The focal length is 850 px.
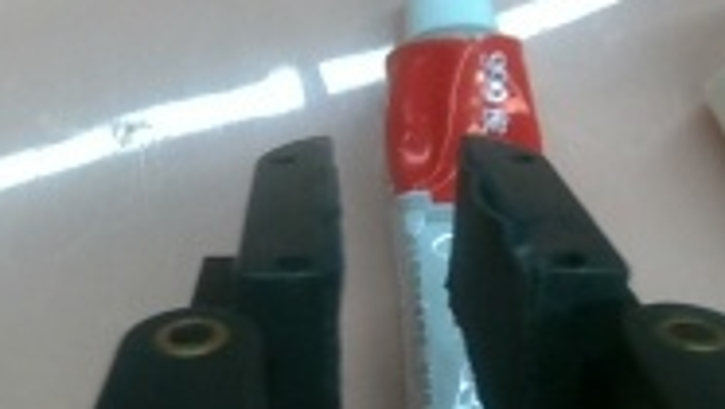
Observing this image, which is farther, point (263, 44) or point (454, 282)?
point (263, 44)

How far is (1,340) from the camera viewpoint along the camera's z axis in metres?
0.14

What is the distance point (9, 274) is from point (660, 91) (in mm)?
116

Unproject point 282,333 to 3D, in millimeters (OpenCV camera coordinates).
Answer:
(-8, 13, 85)

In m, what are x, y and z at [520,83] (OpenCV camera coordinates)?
(0.023, -0.017, 0.123)

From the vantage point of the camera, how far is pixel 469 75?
12.0cm

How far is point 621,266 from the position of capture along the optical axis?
8.2 cm

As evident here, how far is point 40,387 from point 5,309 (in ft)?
0.05

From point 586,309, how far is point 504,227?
1.2 cm

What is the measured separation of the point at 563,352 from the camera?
3.23 inches

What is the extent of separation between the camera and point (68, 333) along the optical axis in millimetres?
138

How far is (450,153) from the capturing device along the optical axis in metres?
0.12

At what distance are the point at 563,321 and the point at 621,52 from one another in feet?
0.28

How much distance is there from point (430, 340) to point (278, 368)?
1.31 inches

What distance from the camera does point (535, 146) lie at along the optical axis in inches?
4.86

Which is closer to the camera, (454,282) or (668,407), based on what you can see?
(668,407)

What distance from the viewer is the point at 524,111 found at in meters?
0.12

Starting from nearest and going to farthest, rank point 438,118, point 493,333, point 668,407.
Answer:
point 668,407, point 493,333, point 438,118

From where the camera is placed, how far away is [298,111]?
0.15m

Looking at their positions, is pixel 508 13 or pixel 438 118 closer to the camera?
pixel 438 118

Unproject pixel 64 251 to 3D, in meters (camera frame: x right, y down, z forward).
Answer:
(-0.050, 0.008, 0.141)

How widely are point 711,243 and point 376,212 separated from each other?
0.189ft

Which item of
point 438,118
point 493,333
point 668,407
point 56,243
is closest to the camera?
point 668,407
